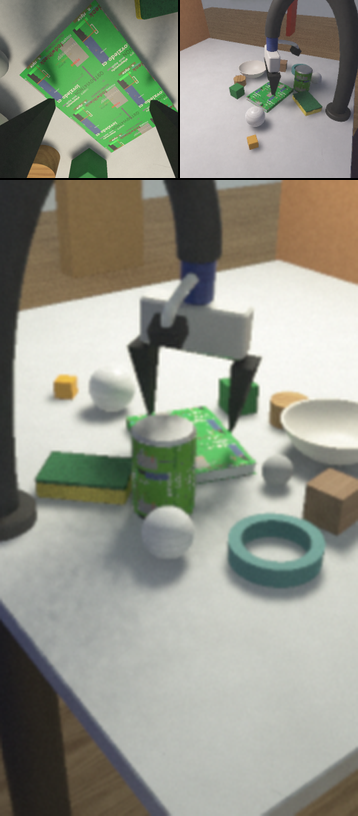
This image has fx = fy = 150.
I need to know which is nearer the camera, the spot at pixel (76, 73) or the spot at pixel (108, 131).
spot at pixel (76, 73)
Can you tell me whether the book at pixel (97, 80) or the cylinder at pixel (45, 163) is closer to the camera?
book
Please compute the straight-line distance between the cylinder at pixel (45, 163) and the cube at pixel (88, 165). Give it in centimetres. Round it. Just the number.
7
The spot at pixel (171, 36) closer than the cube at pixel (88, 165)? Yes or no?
yes
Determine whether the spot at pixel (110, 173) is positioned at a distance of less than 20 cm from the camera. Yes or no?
no
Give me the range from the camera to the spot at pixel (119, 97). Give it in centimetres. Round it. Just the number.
20
